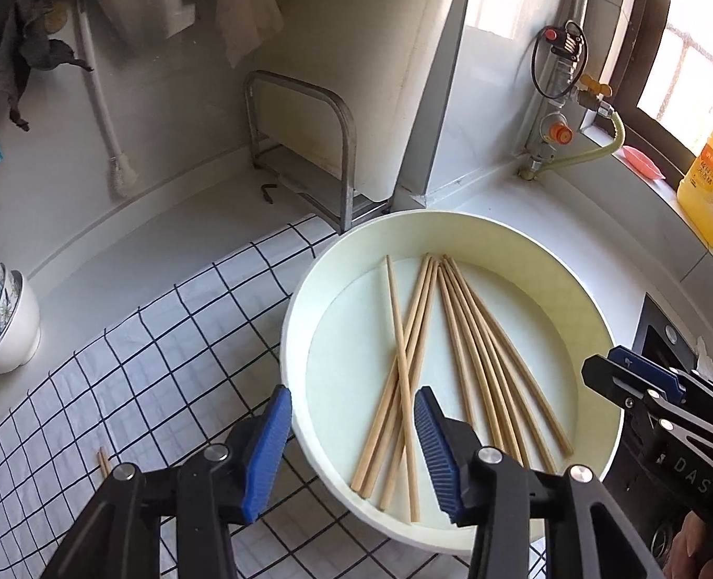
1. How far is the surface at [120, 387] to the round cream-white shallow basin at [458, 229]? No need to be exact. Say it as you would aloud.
thirty-eight centimetres
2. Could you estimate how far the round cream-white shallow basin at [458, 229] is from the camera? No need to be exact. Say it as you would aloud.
thirty-one centimetres
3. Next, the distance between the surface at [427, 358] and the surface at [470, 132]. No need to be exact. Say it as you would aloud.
twenty-eight centimetres
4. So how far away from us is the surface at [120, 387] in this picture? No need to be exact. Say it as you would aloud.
twenty-four centimetres
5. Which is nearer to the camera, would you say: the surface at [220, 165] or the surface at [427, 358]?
the surface at [427, 358]
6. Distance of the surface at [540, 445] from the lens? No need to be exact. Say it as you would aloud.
twenty-two centimetres
